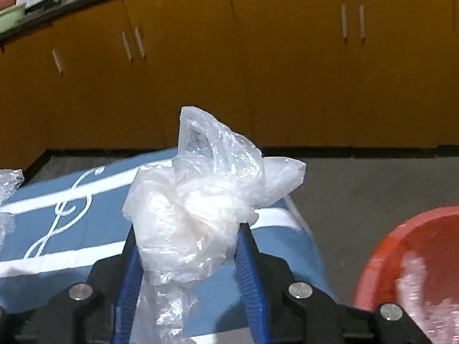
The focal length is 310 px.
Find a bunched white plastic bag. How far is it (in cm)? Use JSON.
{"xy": [203, 207], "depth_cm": 11.2}
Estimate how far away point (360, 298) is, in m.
0.213
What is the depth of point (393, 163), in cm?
99.7
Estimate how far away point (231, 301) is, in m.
0.249
